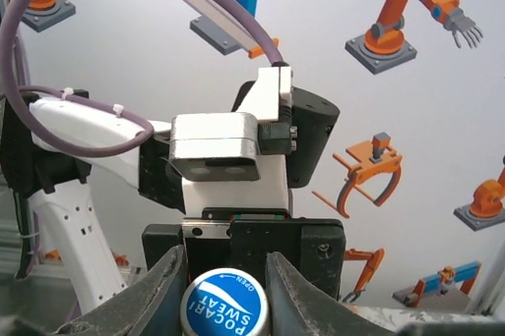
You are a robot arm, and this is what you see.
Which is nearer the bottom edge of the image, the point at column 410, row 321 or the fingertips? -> the point at column 410, row 321
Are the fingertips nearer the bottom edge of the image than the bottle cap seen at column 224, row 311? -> no
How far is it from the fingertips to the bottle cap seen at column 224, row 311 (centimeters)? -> approx. 3.2 centimetres
